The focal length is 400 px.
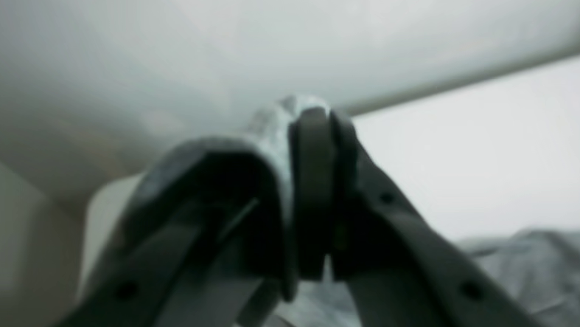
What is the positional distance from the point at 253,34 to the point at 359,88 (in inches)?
8.61

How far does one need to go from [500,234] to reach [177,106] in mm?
542

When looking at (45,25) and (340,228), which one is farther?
(45,25)

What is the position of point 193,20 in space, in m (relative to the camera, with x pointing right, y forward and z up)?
(-0.140, 0.587, 0.209)

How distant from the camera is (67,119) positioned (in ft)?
2.32

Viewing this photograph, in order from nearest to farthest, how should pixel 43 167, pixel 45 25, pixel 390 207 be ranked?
pixel 390 207
pixel 45 25
pixel 43 167

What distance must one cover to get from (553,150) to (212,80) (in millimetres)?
532

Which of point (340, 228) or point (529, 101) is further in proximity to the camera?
point (529, 101)

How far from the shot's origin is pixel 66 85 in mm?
654

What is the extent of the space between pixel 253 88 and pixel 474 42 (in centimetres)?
38.4

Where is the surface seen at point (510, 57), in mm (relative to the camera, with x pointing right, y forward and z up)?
(395, 700, 190)

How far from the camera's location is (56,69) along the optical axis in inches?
24.74

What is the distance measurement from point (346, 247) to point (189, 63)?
595 mm

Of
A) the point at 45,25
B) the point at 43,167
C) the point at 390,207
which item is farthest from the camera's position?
the point at 43,167

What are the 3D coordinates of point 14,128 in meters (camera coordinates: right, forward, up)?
(-0.481, 0.711, 0.061)

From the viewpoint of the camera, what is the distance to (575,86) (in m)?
0.61

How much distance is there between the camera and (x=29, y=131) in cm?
72.0

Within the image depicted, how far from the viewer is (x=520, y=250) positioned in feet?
1.59

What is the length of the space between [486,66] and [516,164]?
0.23m

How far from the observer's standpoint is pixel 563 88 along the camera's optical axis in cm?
61.9

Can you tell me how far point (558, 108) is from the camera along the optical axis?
60.1 centimetres

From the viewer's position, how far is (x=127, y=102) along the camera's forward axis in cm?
68.9

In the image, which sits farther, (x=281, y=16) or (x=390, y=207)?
(x=281, y=16)
